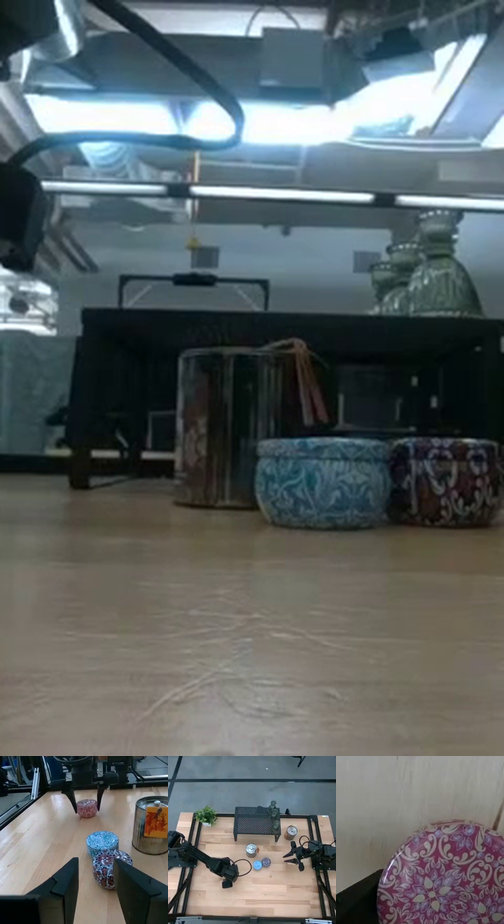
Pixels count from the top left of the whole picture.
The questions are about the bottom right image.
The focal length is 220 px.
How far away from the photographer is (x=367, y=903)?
79 mm

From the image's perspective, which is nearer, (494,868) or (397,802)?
(494,868)

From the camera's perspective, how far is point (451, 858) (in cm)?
7.9

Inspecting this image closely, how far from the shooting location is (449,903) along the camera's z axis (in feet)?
0.267

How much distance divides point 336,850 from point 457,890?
0.074m

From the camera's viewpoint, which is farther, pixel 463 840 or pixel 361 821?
pixel 361 821

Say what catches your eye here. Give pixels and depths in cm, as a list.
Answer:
- pink holder (458, 890): 8.1 cm

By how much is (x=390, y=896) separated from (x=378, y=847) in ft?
0.143

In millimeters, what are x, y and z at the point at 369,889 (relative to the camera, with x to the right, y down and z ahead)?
(-19, 18, 82)

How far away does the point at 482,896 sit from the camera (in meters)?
0.080

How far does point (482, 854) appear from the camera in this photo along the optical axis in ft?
0.257

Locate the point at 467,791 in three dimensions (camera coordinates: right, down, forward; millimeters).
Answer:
(25, -25, 113)

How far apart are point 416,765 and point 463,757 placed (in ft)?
0.080

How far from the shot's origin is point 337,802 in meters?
0.119

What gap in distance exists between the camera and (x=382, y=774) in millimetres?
115

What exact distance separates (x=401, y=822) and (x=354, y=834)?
26 millimetres

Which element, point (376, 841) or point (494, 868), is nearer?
point (494, 868)

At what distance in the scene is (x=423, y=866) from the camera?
8.0 centimetres
